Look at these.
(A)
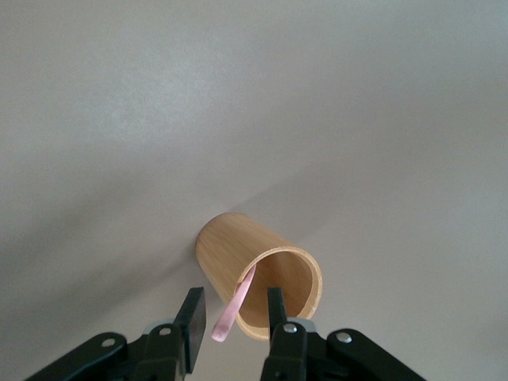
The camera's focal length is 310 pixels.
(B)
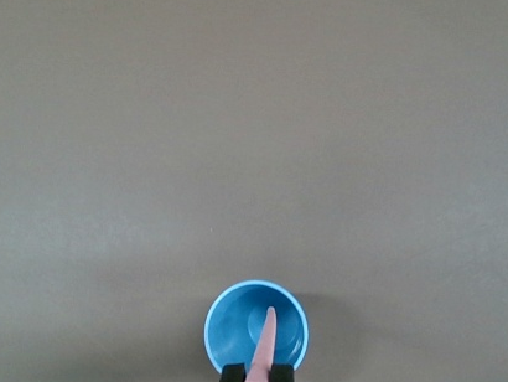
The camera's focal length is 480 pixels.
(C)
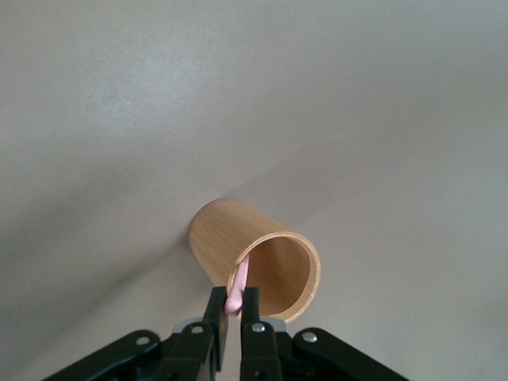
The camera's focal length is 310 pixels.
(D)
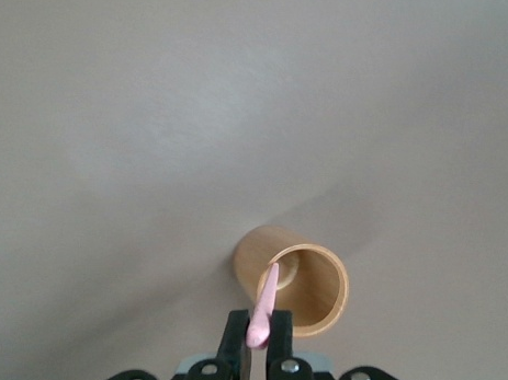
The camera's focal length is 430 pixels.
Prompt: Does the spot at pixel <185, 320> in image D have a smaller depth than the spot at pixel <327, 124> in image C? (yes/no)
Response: no

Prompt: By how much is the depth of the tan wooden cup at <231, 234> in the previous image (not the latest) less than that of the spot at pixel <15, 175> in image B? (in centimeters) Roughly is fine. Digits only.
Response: 27

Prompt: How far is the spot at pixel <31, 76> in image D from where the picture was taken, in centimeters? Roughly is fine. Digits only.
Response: 42

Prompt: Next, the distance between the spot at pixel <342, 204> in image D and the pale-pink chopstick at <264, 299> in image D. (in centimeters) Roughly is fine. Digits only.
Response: 34

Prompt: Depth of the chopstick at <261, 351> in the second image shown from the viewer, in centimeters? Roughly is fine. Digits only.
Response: 18

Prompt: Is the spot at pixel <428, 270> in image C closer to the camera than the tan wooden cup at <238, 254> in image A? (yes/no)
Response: no

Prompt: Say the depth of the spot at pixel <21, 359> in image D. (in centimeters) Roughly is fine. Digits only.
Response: 44

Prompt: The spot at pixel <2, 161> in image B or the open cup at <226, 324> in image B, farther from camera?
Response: spot at pixel <2, 161> in image B

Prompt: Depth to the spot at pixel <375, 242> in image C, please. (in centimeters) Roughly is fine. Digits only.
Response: 45

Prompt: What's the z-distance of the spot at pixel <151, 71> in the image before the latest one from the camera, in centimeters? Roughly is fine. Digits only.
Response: 29

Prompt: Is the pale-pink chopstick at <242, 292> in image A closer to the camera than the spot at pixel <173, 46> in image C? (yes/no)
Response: yes

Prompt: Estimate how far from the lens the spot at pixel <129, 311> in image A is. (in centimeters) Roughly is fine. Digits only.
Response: 32

